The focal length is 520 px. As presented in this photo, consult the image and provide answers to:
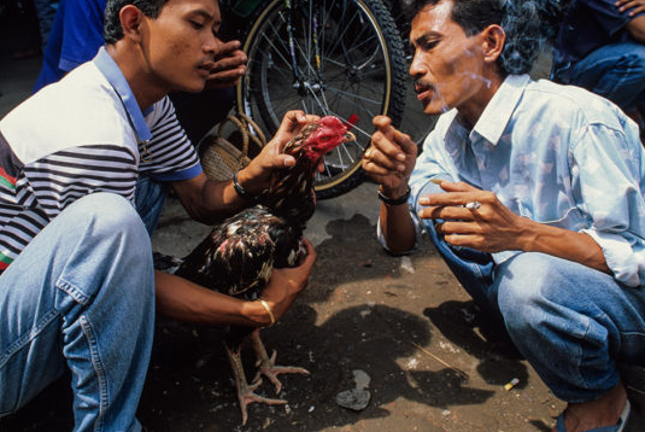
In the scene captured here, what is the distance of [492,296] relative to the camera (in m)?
2.12

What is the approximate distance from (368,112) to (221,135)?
137 cm

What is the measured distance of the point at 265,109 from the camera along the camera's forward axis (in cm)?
361

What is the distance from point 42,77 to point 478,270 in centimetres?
246

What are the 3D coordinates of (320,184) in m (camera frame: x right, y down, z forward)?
(-0.02, -0.21, 3.44)

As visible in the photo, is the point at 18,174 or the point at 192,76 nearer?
the point at 18,174

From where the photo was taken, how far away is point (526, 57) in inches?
76.9

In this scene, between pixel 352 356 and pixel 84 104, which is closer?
pixel 84 104

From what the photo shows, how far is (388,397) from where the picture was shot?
222 cm

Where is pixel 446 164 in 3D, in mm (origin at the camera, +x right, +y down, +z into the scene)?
(533, -223, 2257)

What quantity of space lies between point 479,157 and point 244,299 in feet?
3.59

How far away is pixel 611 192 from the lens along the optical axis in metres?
1.71

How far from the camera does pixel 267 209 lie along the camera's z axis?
2.19 meters

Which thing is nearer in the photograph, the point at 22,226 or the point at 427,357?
the point at 22,226

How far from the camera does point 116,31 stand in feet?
6.01

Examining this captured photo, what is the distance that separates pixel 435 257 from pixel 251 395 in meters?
1.44

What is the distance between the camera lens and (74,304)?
1.50 meters

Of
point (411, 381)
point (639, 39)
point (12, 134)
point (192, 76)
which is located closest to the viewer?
point (12, 134)

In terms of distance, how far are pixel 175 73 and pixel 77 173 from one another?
1.75ft

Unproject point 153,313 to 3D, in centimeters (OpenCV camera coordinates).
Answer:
(-54, 31, 168)

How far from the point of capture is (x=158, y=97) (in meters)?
1.98

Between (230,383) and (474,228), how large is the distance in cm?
125

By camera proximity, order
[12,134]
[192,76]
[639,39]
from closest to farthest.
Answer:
[12,134], [192,76], [639,39]
